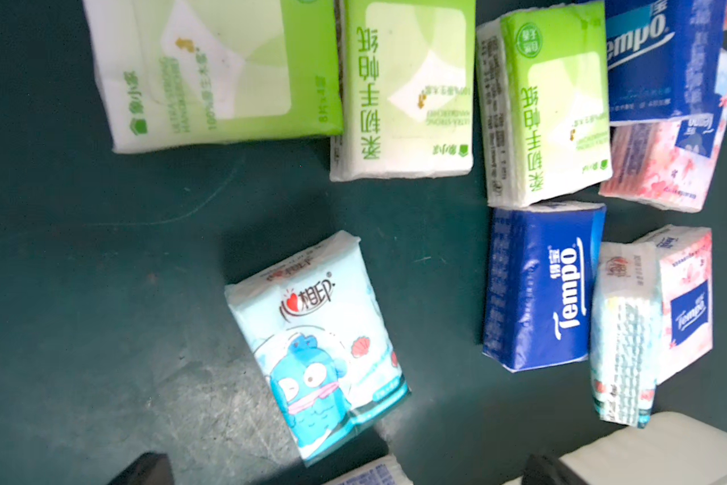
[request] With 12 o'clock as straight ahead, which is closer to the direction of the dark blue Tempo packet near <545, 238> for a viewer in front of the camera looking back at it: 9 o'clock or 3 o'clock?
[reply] 9 o'clock
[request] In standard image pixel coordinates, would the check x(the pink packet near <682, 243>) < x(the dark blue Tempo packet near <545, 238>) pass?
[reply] no
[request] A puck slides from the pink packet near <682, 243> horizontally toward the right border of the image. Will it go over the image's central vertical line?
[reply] no
